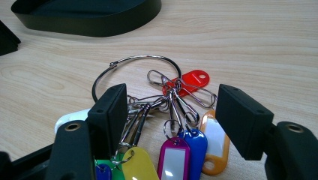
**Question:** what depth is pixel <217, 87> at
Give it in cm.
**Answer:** 15.0cm.

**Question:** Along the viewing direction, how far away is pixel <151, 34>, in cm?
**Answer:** 22.2cm.

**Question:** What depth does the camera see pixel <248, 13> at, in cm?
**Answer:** 21.8cm.

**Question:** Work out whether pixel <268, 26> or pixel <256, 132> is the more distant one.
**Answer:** Pixel <268, 26>.

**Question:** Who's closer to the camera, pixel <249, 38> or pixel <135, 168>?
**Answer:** Pixel <135, 168>.

